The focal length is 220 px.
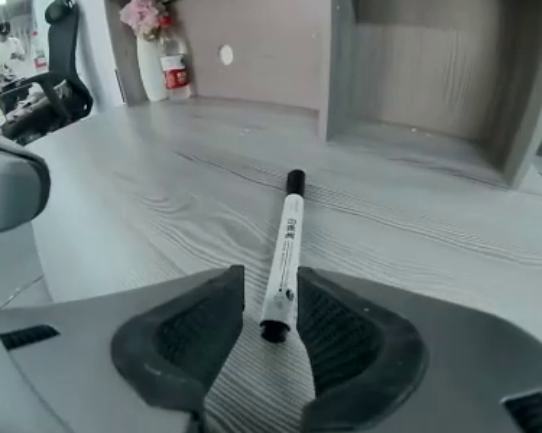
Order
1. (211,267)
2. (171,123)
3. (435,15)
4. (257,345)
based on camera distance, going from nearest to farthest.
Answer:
1. (257,345)
2. (211,267)
3. (435,15)
4. (171,123)

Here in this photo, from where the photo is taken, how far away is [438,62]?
21.8 cm

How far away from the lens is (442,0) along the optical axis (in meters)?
0.156

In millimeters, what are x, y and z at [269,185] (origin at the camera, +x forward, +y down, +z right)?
(212, -30, -1)

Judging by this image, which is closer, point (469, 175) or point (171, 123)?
point (469, 175)

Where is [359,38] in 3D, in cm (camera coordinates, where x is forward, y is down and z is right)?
(25.1, -26.9, 14.2)

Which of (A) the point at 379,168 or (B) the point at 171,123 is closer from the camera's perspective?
(A) the point at 379,168

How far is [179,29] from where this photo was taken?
1.334 ft

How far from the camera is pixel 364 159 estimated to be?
9.33 inches

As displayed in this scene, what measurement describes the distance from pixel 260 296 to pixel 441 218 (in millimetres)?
158

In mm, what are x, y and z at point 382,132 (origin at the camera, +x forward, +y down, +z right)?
(291, -121, 170)

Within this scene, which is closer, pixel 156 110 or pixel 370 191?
pixel 370 191

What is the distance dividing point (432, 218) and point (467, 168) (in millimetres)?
125

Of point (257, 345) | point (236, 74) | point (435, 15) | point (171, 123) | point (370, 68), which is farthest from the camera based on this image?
point (236, 74)

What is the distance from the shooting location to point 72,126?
17.26 inches

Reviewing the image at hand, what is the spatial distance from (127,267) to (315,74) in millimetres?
397

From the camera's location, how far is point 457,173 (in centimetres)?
20.2

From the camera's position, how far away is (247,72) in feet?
1.337

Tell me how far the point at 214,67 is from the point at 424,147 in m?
0.488

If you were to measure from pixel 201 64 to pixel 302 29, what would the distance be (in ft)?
0.987

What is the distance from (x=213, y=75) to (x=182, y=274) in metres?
0.510

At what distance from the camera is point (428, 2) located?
16.7 cm

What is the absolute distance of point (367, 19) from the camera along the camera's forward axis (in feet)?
0.743
